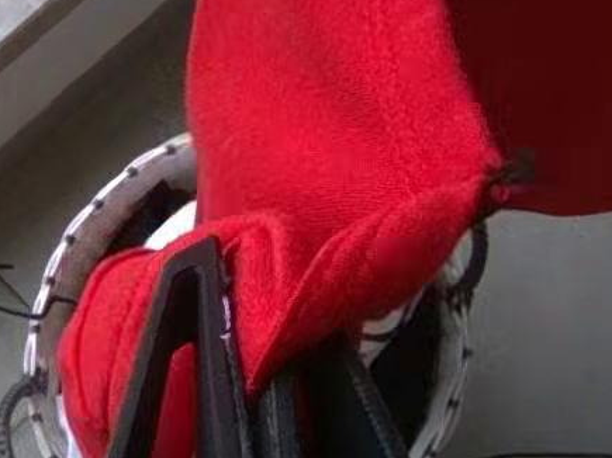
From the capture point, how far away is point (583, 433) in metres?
1.13

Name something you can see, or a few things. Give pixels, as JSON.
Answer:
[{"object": "round laundry basket", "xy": [110, 208]}]

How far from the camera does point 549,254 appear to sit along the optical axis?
1.19 metres

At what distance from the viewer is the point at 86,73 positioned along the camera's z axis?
1113 millimetres

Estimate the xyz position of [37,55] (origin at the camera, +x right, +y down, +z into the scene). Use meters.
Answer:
(-0.293, -0.189, 0.980)

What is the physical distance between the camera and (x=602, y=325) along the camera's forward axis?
1.17 m

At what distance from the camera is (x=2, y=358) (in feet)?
3.58

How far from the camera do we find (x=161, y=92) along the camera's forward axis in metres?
1.19

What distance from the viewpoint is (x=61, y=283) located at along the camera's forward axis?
79.3 cm

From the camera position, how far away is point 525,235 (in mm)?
1186
